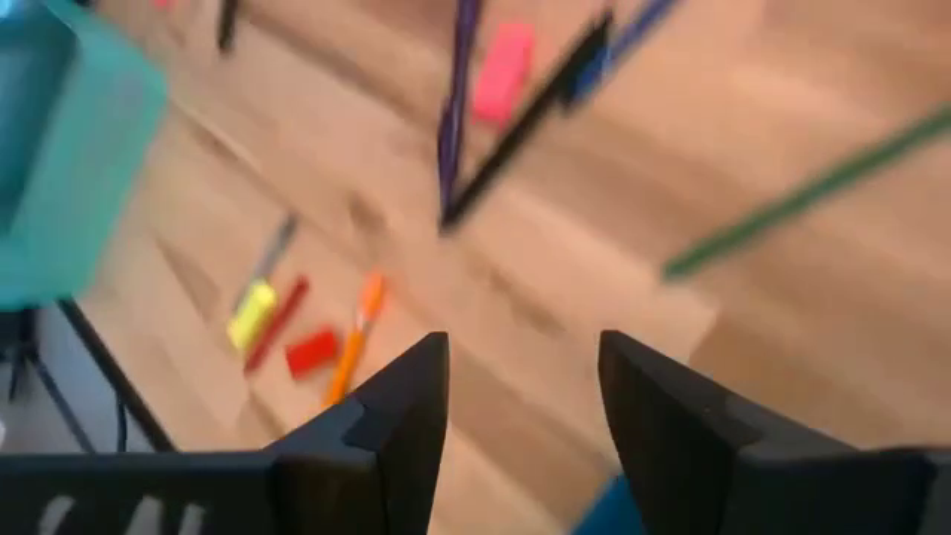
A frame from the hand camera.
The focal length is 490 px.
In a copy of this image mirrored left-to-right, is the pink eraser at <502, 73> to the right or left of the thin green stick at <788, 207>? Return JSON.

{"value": "right"}

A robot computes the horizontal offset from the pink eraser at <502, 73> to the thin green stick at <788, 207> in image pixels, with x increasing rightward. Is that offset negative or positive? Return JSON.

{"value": "positive"}

